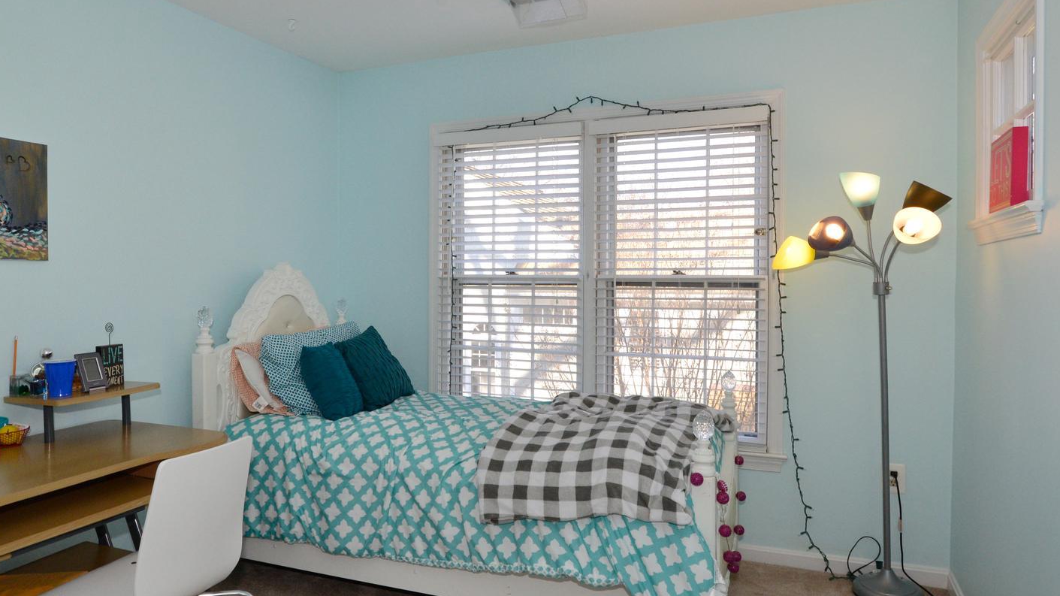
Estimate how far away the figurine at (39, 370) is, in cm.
231.6
